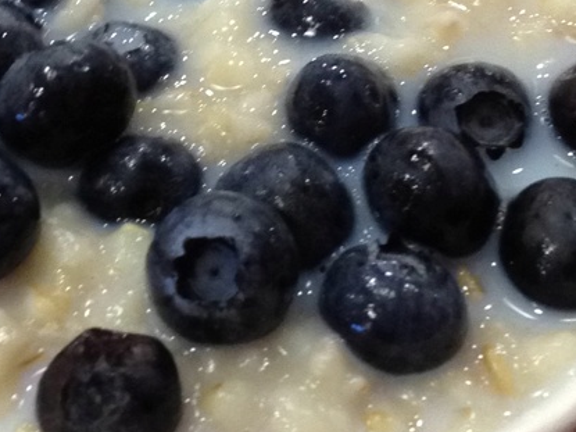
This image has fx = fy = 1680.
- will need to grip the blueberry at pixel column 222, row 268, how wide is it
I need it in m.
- 0.015 meters
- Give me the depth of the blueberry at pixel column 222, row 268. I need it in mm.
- It's roughly 165 millimeters from the lens.
